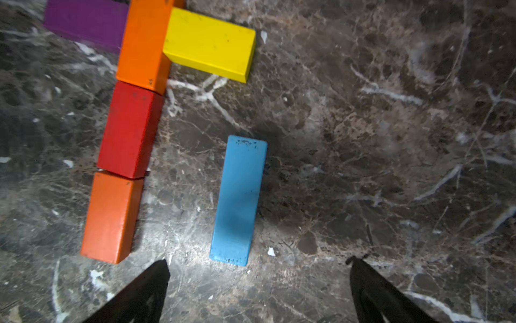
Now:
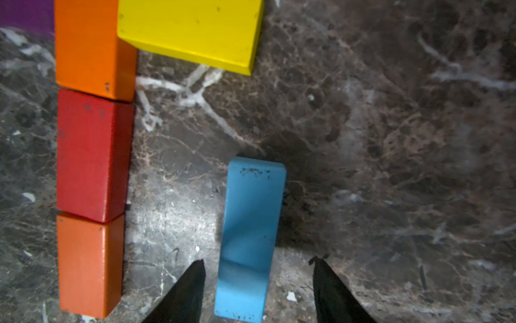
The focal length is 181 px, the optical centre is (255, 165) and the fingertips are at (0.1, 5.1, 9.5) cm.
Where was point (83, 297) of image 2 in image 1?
[102, 244]
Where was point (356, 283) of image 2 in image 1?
[320, 239]
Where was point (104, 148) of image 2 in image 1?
[141, 122]
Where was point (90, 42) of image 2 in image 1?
[144, 54]
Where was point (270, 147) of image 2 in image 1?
[257, 131]
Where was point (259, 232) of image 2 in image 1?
[247, 188]
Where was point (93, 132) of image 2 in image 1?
[135, 111]
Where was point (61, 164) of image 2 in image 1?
[107, 133]
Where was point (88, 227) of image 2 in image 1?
[118, 182]
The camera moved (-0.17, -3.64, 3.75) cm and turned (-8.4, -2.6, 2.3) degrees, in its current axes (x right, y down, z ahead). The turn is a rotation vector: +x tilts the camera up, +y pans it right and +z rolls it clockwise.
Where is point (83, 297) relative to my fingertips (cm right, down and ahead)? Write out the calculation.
In image 1: (102, 244)
Lens distortion: small
Corrected for the turn = (102, 244) rotated by (8.4, 2.6, -2.3) degrees = (125, 217)
Shift in y = 217 − 297 = -80 px
Pixels from centre = 217 − 165 = 52 px
Depth = (focal length × move down − pixels from centre × move ahead) ÷ shift = (181 × (-3.64) − 52 × 3.75) ÷ (-80) = (-658.84 − 195) ÷ (-80) = -853.84 ÷ (-80) = 10.7 cm
Right of the camera ≈ -10.2 cm
Down from the camera ≈ 7.3 cm
Offset = (right, down, depth) − fingertips = (-10.2, 7.3, 10.7) − (0.1, 5.1, 9.5) = (-10.3, 2.2, 1.2) cm
Between the fingers? no
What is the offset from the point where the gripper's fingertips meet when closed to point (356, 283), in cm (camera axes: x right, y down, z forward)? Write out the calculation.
In image 1: (320, 239)
Lens distortion: small
Corrected for the turn = (320, 239) rotated by (8.4, 2.6, -2.3) degrees = (329, 208)
Shift in y = 208 − 283 = -75 px
Pixels from centre = 208 − 165 = 43 px
Depth = (focal length × move down − pixels from centre × move ahead) ÷ shift = (181 × (-3.64) − 43 × 3.75) ÷ (-75) = (-658.84 − 161.25) ÷ (-75) = -820.09 ÷ (-75) = 10.9 cm
Right of the camera ≈ 6.1 cm
Down from the camera ≈ 6.6 cm
Offset = (right, down, depth) − fingertips = (6.1, 6.6, 10.9) − (0.1, 5.1, 9.5) = (6.0, 1.5, 1.4) cm
Between the fingers? no
